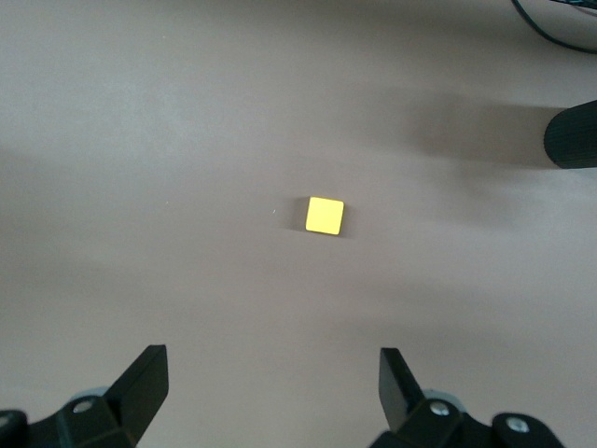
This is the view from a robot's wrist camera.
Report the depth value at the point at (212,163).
57.8 cm
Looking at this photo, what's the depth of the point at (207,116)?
57.0 cm
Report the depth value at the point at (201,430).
62.6 cm
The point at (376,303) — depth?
60.2 cm
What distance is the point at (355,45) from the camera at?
55.9 cm
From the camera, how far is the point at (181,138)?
57.4 cm
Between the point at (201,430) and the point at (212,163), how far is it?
46.1 cm
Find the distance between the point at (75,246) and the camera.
59.2 cm
